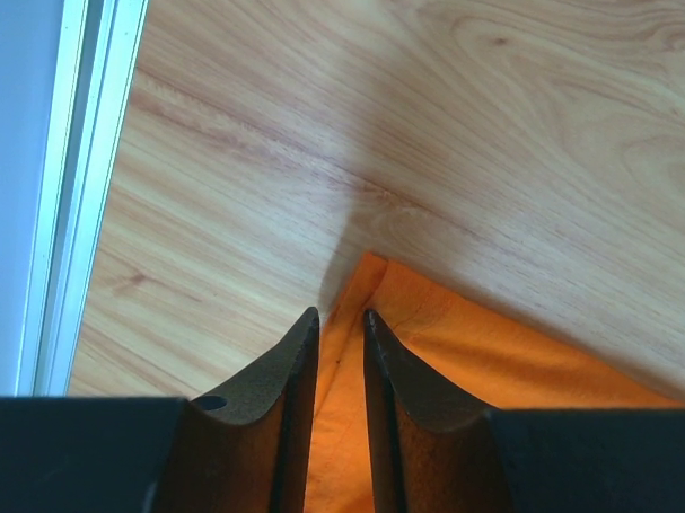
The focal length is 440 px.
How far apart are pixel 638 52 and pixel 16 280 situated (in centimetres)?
26.2

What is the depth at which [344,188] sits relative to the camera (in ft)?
0.439

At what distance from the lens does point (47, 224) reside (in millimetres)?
207

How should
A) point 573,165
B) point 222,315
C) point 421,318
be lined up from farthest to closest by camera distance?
point 222,315
point 421,318
point 573,165

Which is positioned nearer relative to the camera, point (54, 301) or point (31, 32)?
point (31, 32)

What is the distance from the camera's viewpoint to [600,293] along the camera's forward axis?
5.28 inches

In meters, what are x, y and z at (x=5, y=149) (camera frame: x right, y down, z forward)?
(-0.136, -0.043, 0.176)

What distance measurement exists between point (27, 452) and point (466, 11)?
11.7 cm

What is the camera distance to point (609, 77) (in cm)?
10.7

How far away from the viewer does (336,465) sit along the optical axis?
0.186 metres

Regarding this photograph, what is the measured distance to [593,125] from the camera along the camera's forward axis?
0.113 metres

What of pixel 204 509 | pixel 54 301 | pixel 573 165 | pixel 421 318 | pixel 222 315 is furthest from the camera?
pixel 54 301

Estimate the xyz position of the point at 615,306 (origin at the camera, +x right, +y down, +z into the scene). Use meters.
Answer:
(0.085, 0.015, 0.135)

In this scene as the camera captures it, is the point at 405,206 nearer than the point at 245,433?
No

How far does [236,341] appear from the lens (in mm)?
172

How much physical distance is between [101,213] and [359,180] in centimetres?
9.5

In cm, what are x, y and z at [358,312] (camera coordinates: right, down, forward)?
(0.5, 1.9, 15.1)

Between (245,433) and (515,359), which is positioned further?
(515,359)

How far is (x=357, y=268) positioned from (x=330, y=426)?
2.88 inches

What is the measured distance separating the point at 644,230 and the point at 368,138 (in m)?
0.082

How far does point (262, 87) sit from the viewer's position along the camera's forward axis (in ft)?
0.406

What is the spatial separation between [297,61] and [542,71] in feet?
0.207

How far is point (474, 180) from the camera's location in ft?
0.411
